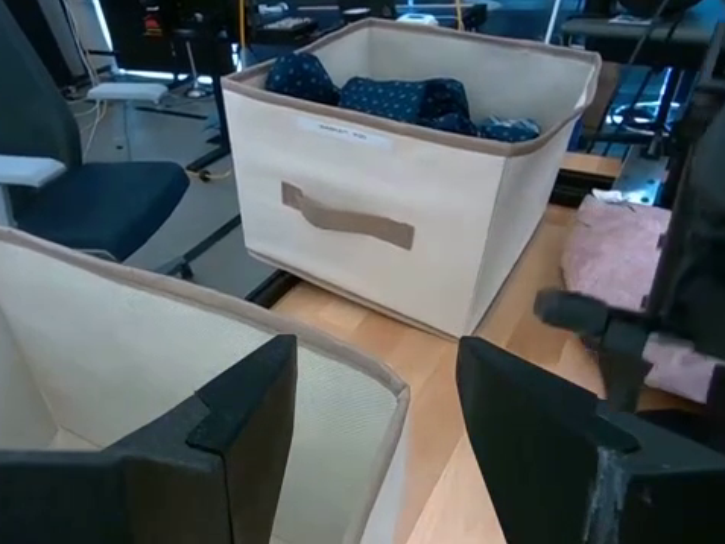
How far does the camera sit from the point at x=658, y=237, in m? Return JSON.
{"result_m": 0.534}

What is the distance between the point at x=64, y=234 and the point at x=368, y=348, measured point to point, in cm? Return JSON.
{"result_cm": 123.2}

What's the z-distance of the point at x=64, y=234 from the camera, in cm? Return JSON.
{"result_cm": 135.2}

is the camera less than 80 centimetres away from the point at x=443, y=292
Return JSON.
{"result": true}

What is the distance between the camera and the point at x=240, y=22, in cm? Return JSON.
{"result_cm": 263.4}

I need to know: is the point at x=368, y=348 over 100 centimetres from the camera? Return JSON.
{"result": false}

